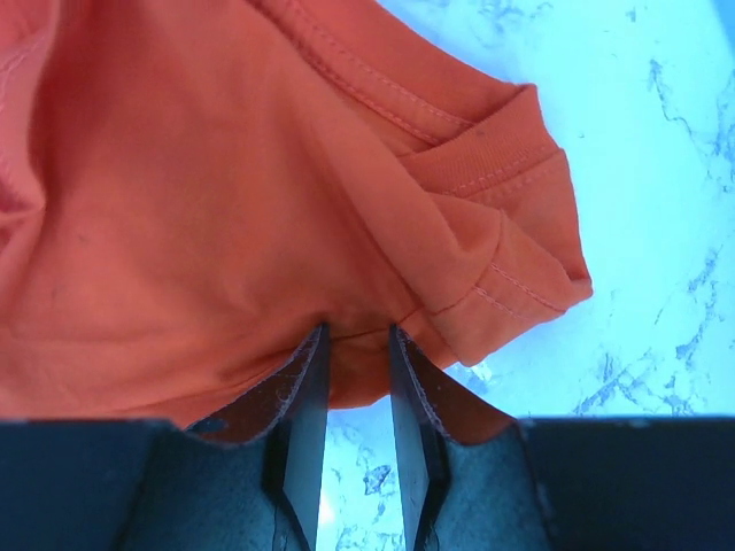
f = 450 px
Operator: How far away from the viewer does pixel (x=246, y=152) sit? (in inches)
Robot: Around 5.4 inches.
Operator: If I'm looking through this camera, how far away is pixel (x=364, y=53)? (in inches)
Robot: Around 5.5 inches.
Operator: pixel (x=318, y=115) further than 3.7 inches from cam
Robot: Yes.
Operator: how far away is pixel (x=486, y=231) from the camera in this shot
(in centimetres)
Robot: Around 13.7 centimetres.
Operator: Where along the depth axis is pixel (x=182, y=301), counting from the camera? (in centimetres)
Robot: Around 14.3 centimetres.
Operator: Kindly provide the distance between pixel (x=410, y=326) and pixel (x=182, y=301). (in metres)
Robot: Around 0.074 metres.
